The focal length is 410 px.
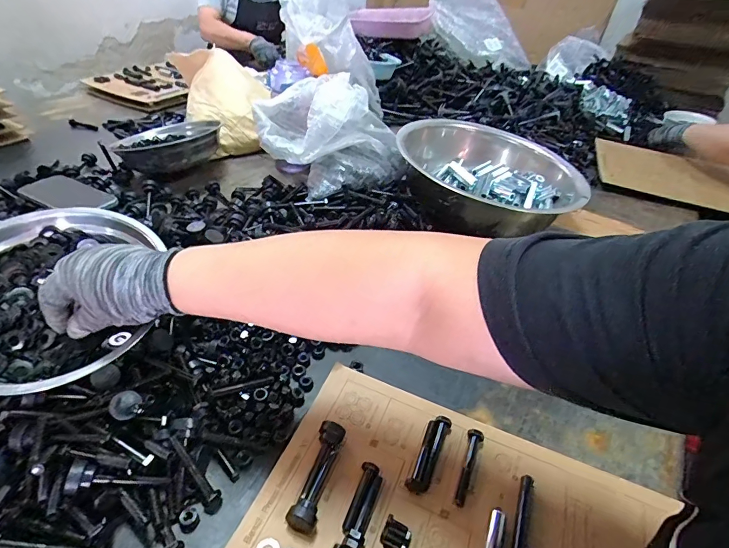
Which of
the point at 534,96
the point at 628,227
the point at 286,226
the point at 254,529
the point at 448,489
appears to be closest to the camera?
the point at 254,529

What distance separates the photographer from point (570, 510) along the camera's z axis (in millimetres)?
387

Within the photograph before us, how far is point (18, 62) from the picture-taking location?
1.763 m

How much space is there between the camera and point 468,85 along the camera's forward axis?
138.2 cm

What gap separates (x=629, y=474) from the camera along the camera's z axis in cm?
42.8

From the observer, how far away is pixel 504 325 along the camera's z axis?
25.6 cm

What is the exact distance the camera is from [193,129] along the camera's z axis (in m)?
0.902

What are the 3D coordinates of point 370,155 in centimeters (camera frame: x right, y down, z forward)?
(1.1, -21.2, 73.2)

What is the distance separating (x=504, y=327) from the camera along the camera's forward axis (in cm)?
25.7

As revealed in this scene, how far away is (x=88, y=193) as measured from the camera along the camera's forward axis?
2.307 ft

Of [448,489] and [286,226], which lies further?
[286,226]

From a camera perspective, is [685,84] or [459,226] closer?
[459,226]

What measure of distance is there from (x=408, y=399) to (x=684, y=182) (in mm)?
1027

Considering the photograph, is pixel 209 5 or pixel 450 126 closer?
pixel 450 126

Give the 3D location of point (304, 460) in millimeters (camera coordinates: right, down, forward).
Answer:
(-60, 186, 408)

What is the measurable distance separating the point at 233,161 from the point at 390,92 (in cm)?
59.3

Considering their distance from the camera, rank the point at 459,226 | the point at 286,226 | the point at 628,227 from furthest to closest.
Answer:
the point at 628,227 → the point at 459,226 → the point at 286,226

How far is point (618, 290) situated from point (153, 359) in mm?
428

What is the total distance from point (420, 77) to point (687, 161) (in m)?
0.800

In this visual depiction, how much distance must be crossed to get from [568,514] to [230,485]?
321 mm

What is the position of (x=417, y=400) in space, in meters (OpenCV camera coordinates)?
(0.061, 0.145, 0.465)

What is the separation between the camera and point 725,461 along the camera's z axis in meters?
0.239

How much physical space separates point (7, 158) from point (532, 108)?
1237 millimetres
